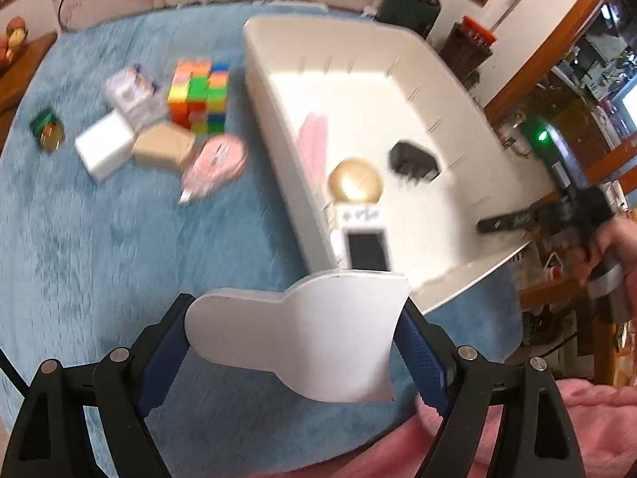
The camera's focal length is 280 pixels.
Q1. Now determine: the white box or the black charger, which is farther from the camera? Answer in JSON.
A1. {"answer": "black charger"}

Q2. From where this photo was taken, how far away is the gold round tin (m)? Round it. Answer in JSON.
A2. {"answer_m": 0.27}

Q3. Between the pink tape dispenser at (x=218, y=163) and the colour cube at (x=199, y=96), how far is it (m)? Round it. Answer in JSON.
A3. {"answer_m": 0.07}

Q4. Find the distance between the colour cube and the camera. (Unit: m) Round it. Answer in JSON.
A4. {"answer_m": 0.24}

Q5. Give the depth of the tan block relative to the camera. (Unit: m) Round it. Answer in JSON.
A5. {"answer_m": 0.25}

